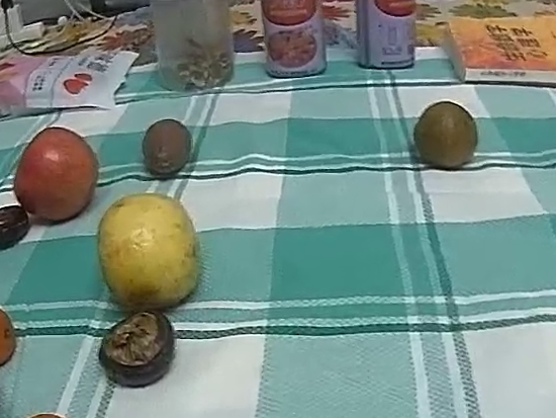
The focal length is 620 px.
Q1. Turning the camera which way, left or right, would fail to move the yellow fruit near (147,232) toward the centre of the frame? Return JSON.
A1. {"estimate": "right"}

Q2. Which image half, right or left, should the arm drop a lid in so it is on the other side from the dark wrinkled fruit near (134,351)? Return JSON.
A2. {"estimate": "right"}

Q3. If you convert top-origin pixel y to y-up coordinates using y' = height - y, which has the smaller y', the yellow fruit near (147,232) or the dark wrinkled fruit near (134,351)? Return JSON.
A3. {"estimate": "the dark wrinkled fruit"}

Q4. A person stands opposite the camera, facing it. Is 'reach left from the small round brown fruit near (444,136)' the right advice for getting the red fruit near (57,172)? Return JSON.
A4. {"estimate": "no"}

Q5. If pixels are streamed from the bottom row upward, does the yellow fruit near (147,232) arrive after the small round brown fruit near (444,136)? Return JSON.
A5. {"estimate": "no"}

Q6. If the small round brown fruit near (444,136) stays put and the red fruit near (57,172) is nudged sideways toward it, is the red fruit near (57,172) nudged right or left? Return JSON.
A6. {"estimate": "right"}

